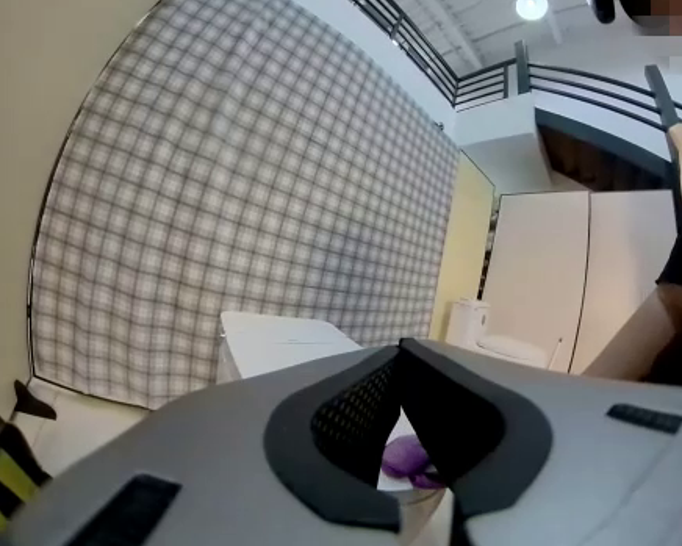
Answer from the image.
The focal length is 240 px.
<question>please estimate depth for the surface at (236, 343)
(Unit: meters)</question>
<answer>0.57 meters.</answer>
<question>please estimate depth for the surface at (510, 283)
(Unit: meters)</question>
<answer>1.84 meters.</answer>
<question>please estimate depth for the surface at (318, 283)
(Unit: meters)</question>
<answer>1.05 meters.</answer>
<question>please estimate depth for the surface at (373, 21)
(Unit: meters)</question>
<answer>1.65 meters.</answer>
<question>please estimate depth for the surface at (338, 190)
(Unit: meters)</question>
<answer>1.02 meters.</answer>
<question>please estimate depth for the surface at (584, 258)
(Unit: meters)</question>
<answer>1.33 meters.</answer>
